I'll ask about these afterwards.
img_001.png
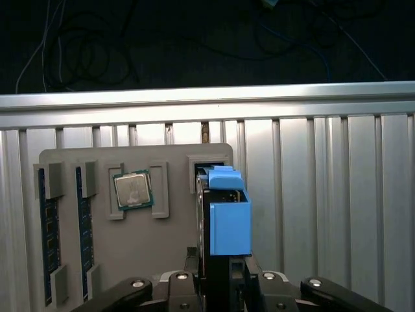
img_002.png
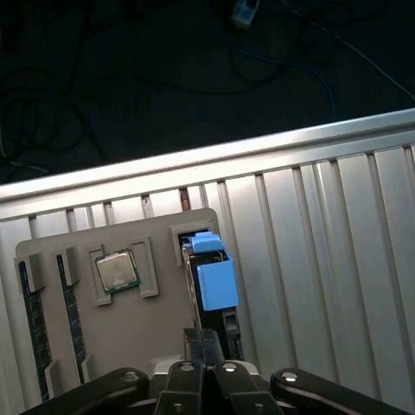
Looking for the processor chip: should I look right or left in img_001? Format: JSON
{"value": "left"}
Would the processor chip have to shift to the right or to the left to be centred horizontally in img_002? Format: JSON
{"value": "right"}
